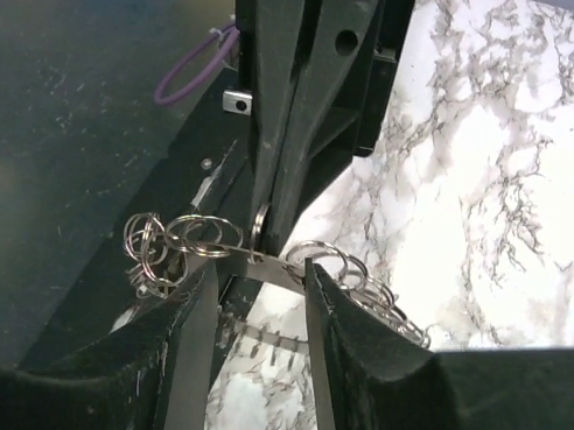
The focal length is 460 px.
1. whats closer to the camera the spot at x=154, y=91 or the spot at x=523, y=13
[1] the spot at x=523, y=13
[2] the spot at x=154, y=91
2
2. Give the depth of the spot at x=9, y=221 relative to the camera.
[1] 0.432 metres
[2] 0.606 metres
1
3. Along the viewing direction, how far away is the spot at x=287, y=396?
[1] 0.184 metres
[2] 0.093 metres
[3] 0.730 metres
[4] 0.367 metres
4
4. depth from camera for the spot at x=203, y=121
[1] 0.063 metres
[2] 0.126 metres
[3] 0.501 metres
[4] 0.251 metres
3
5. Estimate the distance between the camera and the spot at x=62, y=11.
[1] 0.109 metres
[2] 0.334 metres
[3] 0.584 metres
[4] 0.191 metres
3
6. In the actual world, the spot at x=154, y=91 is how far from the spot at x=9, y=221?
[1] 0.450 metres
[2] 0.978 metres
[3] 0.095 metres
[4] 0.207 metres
4
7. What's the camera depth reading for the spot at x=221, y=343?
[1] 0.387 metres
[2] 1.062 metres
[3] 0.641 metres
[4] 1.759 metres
1
